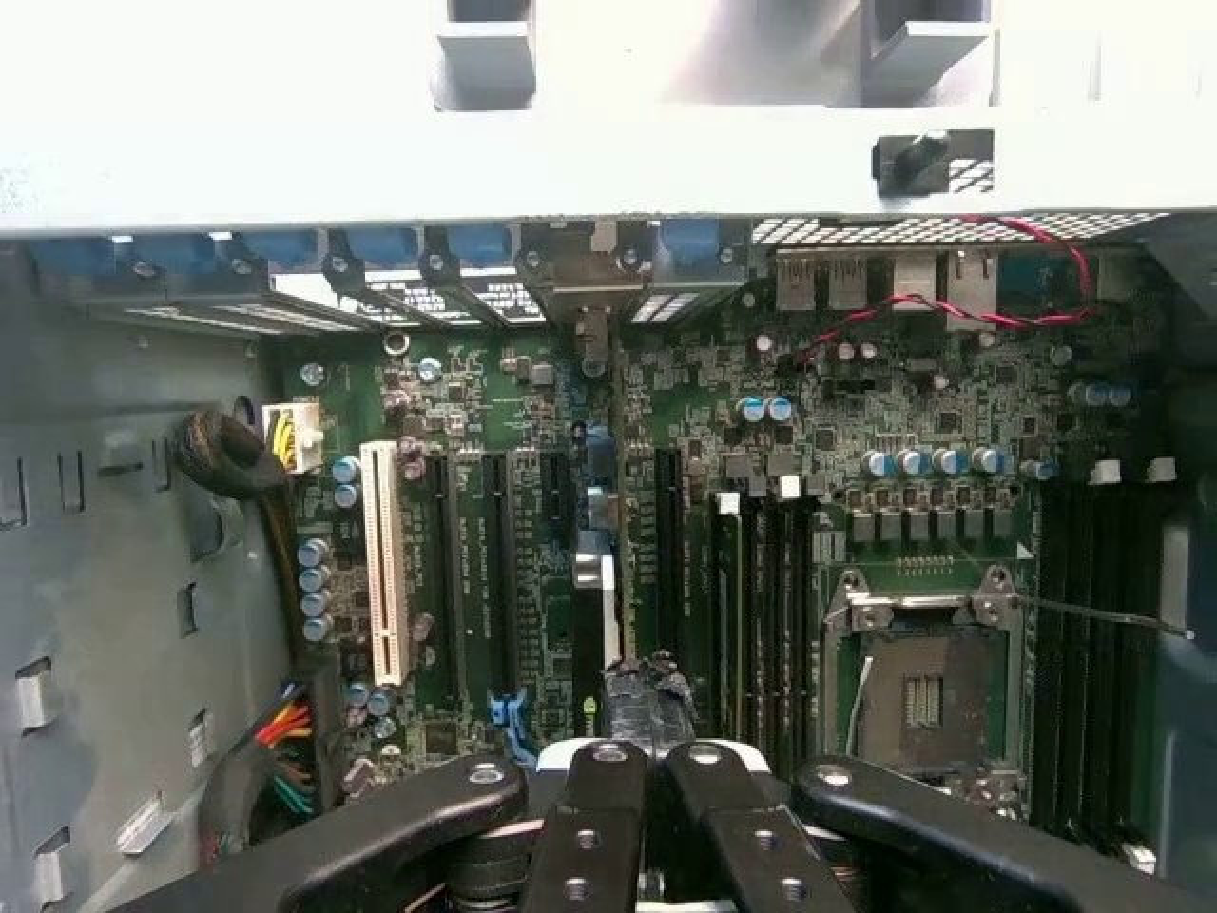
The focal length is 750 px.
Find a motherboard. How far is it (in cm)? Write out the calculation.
Pixel: (795, 514)
Opposite edges: (297, 509), (1051, 545)
Span in the image = √((1051 - 297)² + (545 - 509)²) = 755 px
Physical span ≈ 27.9 cm
Distance from the camera = focal length · physical span / span in the image = 750 · 27.9 / 755 = 27.7 cm
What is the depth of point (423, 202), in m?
0.117
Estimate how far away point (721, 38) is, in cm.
27.2
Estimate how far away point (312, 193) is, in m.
0.116
